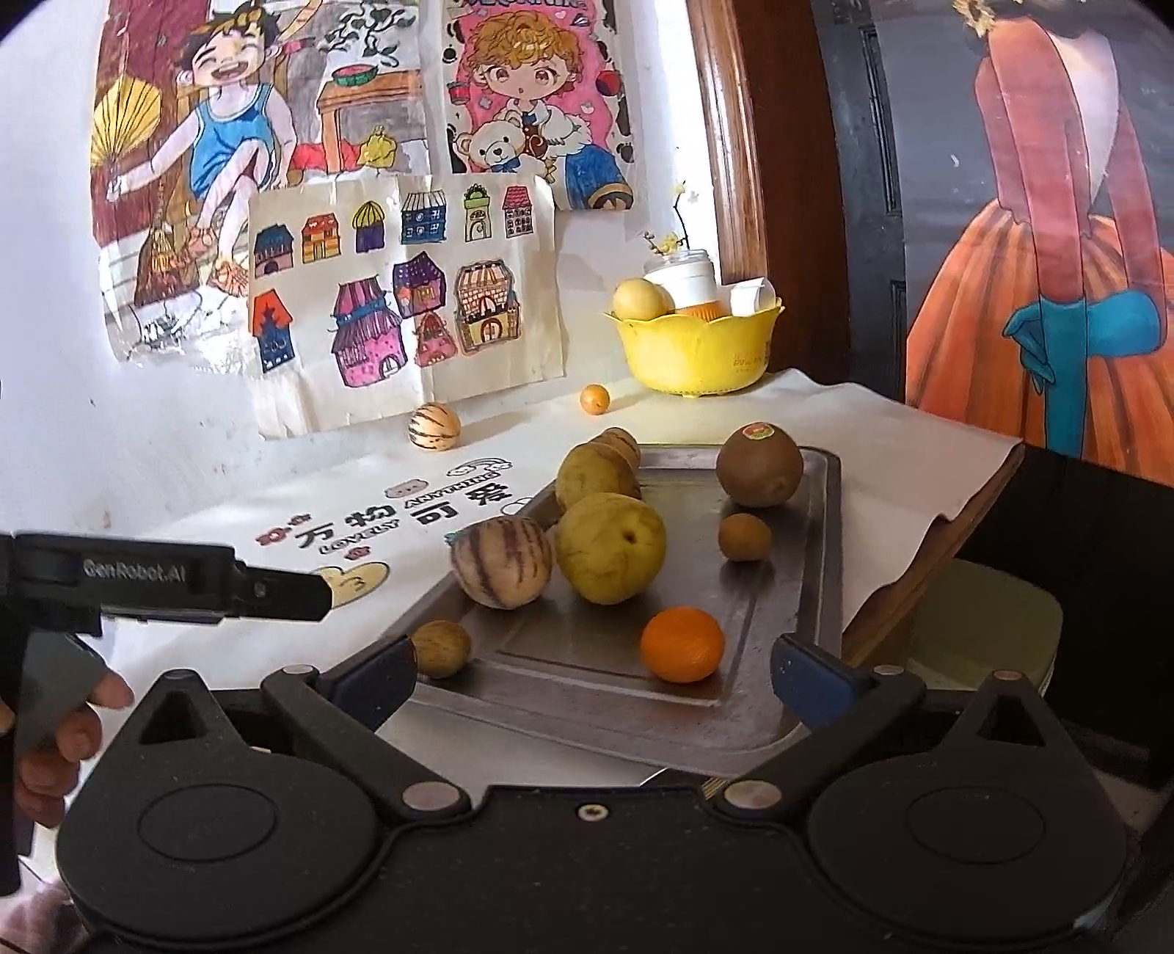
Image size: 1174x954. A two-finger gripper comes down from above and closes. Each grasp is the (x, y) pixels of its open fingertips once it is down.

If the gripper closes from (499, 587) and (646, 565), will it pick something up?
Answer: No

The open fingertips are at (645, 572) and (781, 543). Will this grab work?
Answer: No

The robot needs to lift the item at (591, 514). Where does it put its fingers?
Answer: [[535, 579], [672, 538]]

